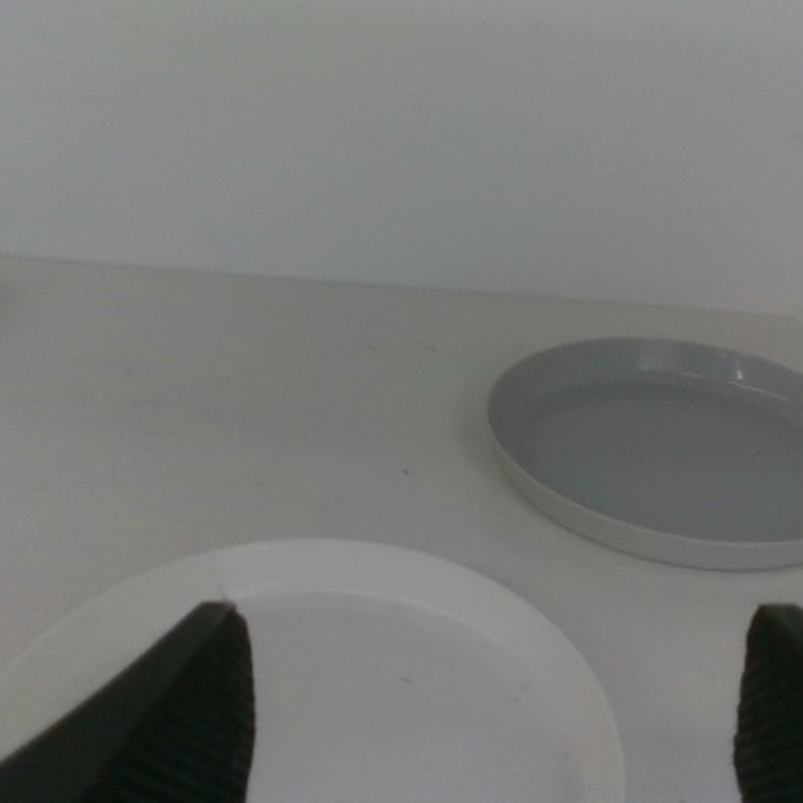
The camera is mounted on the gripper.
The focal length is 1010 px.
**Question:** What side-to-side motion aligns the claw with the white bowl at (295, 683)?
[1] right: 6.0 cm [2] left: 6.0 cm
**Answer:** [2] left: 6.0 cm

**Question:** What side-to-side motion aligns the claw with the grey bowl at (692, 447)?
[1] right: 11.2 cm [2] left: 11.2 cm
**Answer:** [1] right: 11.2 cm

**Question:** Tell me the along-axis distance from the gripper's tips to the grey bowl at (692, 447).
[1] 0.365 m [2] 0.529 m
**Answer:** [1] 0.365 m

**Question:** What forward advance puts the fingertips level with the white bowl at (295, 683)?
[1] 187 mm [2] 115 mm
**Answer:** [1] 187 mm

